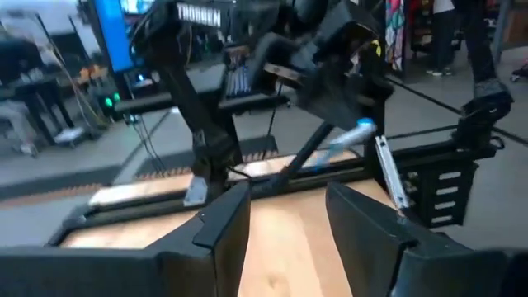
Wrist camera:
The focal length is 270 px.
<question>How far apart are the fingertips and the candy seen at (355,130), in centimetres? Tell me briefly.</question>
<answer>approx 17.0 centimetres</answer>
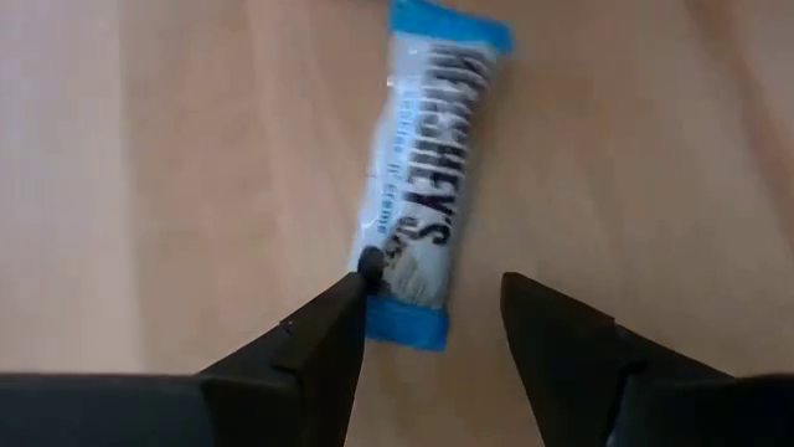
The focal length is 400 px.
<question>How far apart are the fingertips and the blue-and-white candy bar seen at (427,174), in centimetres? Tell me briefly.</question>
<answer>approx 3.3 centimetres</answer>
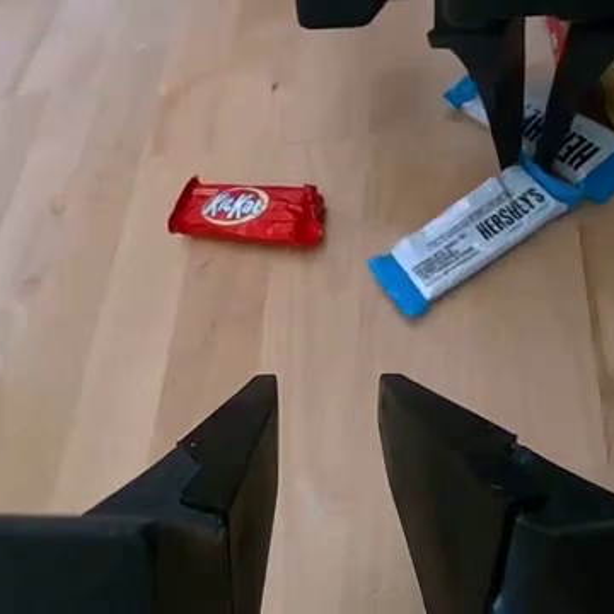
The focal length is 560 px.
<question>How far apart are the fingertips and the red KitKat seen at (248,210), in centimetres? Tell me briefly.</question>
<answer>approx 18.6 centimetres</answer>
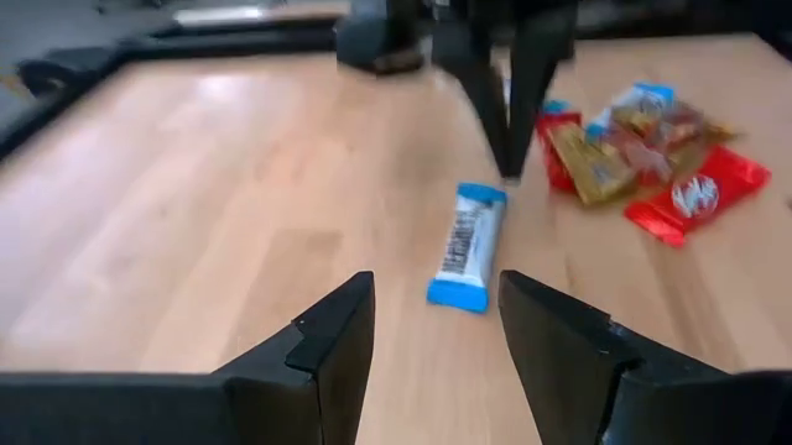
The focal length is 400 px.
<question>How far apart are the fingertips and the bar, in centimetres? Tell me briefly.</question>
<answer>approx 12.9 centimetres</answer>
